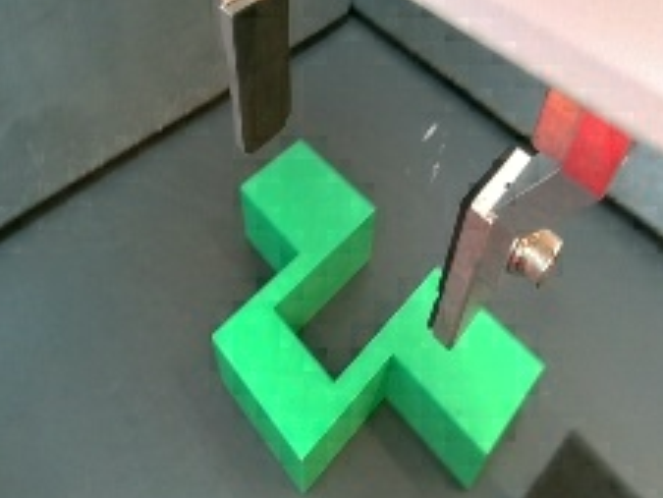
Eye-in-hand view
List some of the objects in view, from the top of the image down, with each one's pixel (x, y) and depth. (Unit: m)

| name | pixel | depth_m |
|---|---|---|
| red object | [587, 148] | 0.092 |
| green plastic block | [316, 231] | 0.238 |

